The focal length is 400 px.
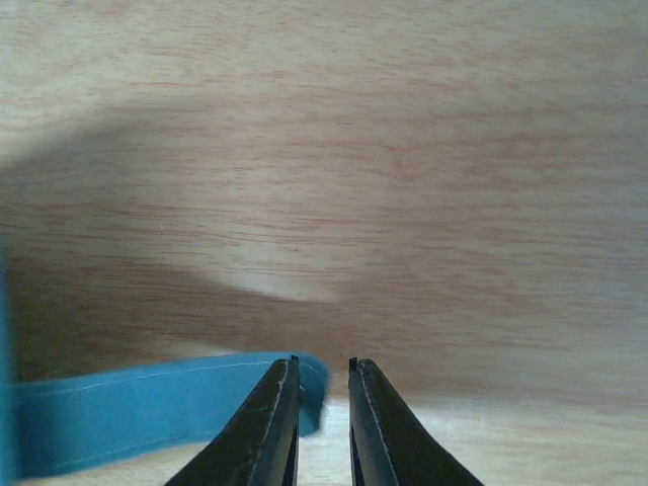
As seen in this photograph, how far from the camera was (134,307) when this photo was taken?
122mm

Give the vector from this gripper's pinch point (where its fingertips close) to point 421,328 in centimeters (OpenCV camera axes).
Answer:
(2.8, -0.9, 1.7)

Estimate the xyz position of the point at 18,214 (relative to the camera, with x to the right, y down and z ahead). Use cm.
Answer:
(-9.5, -0.8, 12.4)

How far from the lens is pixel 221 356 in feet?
0.395

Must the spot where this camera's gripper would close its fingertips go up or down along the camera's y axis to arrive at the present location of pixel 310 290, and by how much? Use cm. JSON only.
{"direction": "up", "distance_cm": 1.9}

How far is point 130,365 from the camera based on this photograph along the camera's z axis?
12.5cm

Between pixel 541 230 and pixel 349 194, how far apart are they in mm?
52

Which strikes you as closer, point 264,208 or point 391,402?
point 391,402

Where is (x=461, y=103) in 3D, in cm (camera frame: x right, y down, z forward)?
(3.7, -3.6, 10.4)

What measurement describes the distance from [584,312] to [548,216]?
28 millimetres

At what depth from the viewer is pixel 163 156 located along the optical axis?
0.380 ft

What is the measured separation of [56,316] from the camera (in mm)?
126

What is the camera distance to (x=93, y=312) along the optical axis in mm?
124

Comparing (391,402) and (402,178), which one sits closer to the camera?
(391,402)

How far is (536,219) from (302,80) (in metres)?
0.073

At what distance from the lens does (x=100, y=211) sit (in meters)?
0.120

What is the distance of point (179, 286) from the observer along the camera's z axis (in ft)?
0.393

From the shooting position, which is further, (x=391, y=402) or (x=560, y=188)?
(x=560, y=188)

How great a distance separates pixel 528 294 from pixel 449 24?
0.244 ft

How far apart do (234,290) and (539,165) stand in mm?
91

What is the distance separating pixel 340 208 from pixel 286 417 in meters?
0.056

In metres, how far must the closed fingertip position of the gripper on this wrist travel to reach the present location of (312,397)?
0.024

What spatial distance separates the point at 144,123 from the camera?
0.379ft

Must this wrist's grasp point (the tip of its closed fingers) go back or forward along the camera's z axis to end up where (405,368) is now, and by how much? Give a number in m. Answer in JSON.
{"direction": "forward", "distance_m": 0.019}

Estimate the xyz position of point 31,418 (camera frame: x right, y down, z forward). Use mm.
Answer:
(-89, 55, 121)
